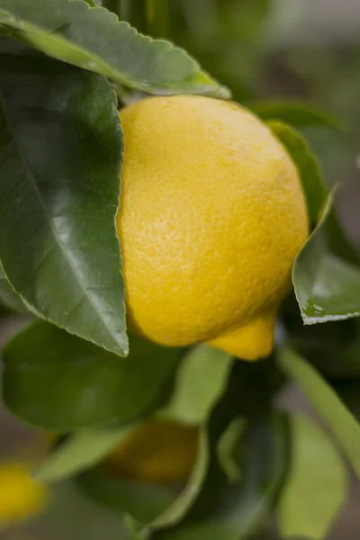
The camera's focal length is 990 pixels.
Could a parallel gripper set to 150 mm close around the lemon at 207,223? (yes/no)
Yes

